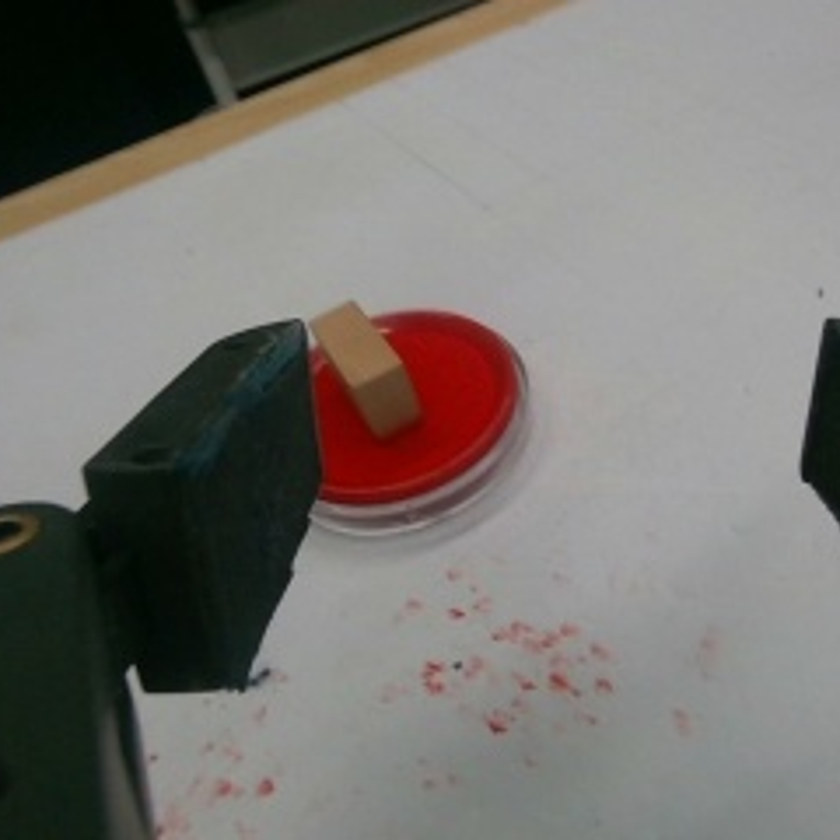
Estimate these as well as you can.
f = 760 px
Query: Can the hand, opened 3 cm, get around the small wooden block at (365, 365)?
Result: Yes.
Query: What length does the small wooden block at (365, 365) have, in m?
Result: ~0.040 m.
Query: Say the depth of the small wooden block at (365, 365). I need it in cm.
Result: ~19.9 cm.
